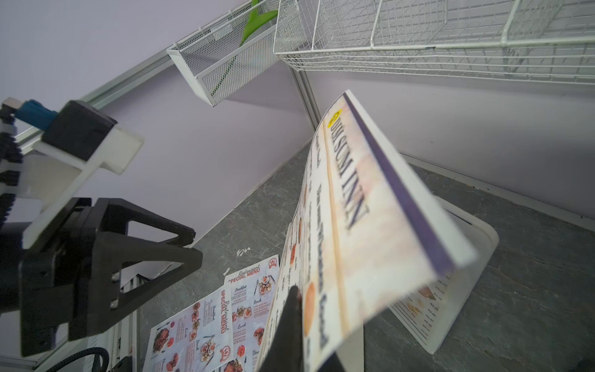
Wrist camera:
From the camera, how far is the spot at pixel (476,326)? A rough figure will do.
Depth: 28 centimeters.

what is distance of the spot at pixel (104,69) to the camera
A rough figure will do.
The camera is 41 centimeters from the spot at pixel (104,69).

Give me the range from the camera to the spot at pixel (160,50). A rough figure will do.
Roughly 45 centimeters from the viewpoint.

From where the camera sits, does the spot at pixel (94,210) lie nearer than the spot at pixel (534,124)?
Yes.

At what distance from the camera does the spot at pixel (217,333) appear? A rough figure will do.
Roughly 41 centimeters from the viewpoint.

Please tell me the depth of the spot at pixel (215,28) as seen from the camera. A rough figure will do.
48 centimeters.

